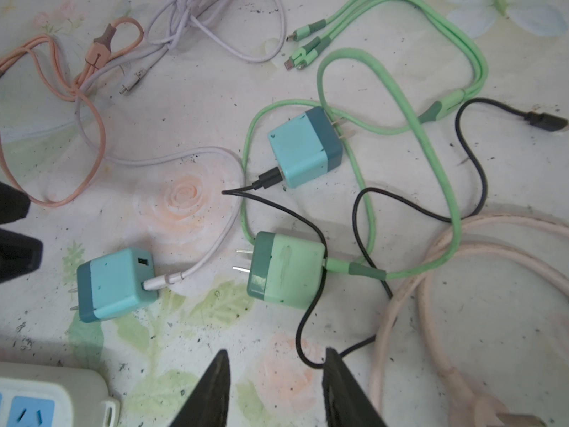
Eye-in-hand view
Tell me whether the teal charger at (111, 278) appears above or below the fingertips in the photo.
above
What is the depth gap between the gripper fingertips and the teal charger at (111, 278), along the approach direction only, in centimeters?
7.6 centimeters
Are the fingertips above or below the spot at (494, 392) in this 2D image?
above
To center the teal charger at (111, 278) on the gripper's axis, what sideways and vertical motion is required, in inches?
left: 4.6 inches, down: 0.8 inches
